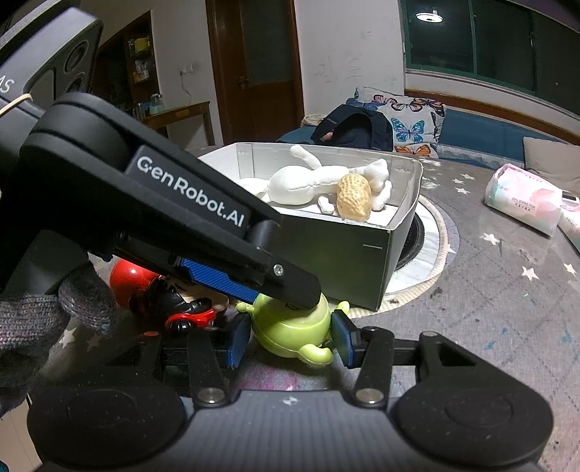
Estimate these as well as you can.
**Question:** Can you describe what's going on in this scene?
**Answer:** A black gripper is reaching toward a small green toy on a surface covered with grey, star-patterned fabric. Behind it is an open box holding white and tan toys, with red and black items to the left. Further back are a patterned cushion, a dark bag, a door and a window.

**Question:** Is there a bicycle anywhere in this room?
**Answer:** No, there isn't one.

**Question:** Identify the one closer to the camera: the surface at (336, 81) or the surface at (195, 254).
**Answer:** The surface at (195, 254).

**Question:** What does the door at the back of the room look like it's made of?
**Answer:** It looks like it's made of dark brown wood.

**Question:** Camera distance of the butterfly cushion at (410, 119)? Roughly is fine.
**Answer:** 1342 mm.

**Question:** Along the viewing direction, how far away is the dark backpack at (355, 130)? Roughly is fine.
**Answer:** 1223 mm.

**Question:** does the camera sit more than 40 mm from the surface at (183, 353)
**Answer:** Yes.

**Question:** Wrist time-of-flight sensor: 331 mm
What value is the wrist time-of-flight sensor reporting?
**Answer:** 331 mm

